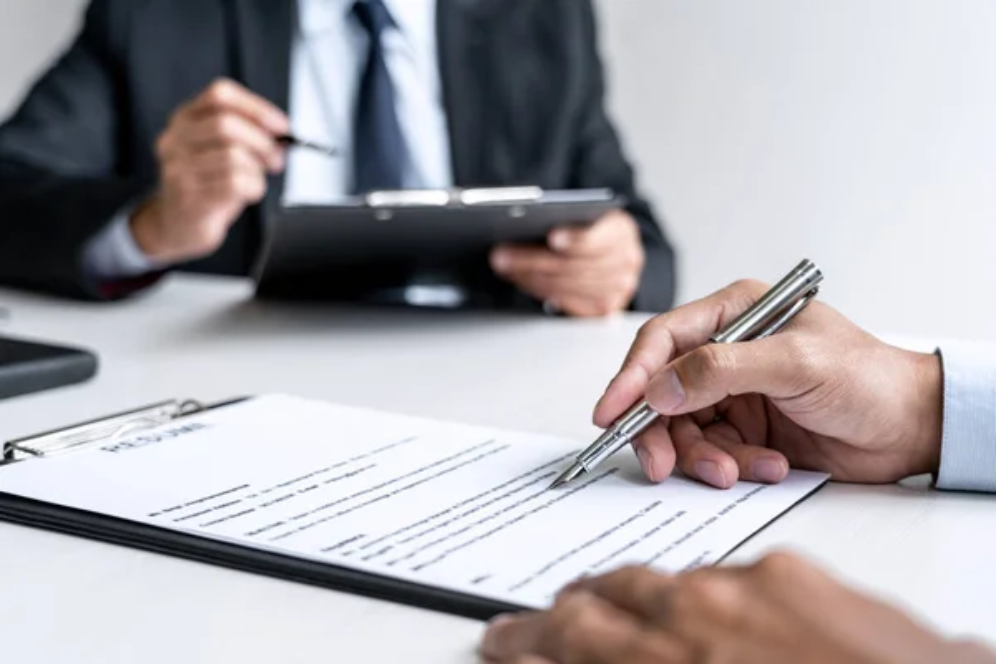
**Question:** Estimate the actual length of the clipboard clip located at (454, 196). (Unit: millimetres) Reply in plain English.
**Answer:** The longest visible dimension of the clipboard clip located at (454, 196) is 104mm.

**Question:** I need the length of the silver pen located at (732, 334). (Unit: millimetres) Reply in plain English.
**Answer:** The physical length of the silver pen located at (732, 334) comes to roughly 146mm.

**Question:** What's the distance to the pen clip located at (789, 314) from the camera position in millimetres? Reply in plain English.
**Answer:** The estimated depth of the pen clip located at (789, 314) from the camera is 820mm.

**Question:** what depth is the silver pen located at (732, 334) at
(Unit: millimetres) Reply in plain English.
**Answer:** The camera is separated from the silver pen located at (732, 334) by 814mm.

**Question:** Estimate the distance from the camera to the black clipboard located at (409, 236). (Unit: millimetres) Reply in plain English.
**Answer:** The z-distance from the camera to the black clipboard located at (409, 236) is 1131mm.

